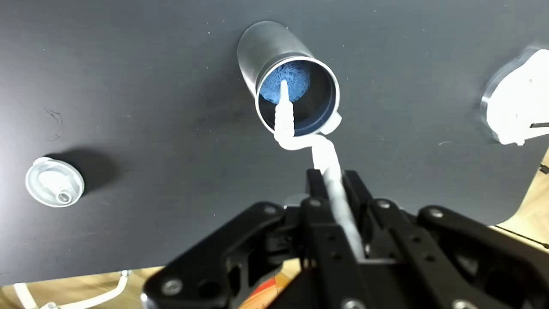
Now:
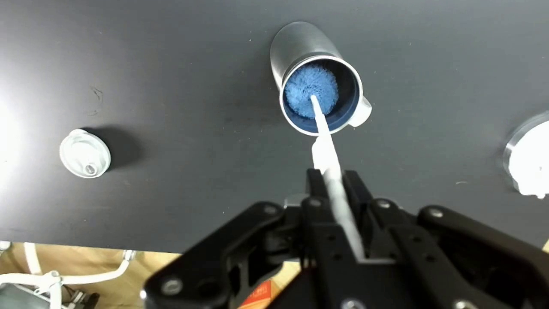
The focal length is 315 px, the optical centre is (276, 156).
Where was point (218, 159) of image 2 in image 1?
[199, 163]
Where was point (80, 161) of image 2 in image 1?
[51, 190]
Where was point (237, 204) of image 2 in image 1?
[226, 204]
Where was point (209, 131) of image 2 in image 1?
[184, 136]
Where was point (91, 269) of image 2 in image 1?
[89, 291]
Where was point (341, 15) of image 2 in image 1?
out of view
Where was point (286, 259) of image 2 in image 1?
moved
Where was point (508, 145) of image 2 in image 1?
[484, 98]
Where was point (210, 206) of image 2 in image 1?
[199, 211]
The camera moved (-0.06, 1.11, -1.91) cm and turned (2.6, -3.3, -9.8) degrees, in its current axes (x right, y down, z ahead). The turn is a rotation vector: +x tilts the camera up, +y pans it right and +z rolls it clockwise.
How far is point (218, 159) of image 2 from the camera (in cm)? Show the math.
Same point in image 1: (199, 163)
Lens distortion: small
Corrected for the turn = (199, 163) rotated by (-2.6, 3.3, 9.8) degrees = (217, 166)
Shift in y = 166 - 159 = 7 px, too small to triangulate
Depth ≈ 61.6 cm
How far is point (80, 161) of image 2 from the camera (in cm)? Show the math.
Same point in image 1: (51, 190)
Lens distortion: small
Corrected for the turn = (51, 190) rotated by (-2.6, 3.3, 9.8) degrees = (73, 167)
Shift in x = 73 - 80 = -7 px, too small to triangulate
Depth ≈ 58.9 cm
